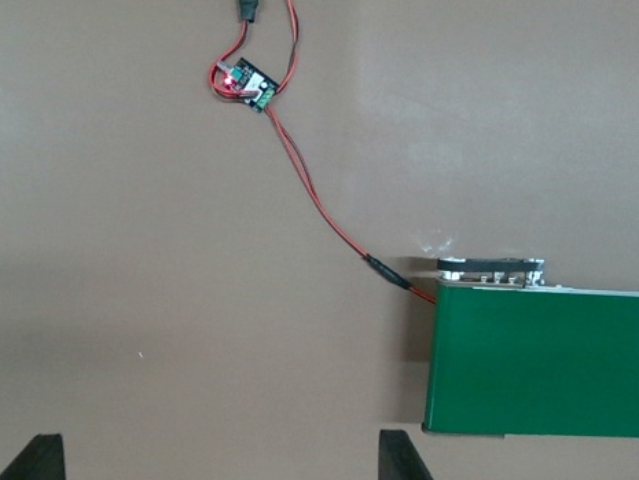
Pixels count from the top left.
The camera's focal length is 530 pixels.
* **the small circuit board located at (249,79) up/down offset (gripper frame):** up: 19.4 centimetres
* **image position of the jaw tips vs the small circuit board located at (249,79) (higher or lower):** lower
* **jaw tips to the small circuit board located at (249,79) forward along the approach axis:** 39.5 centimetres
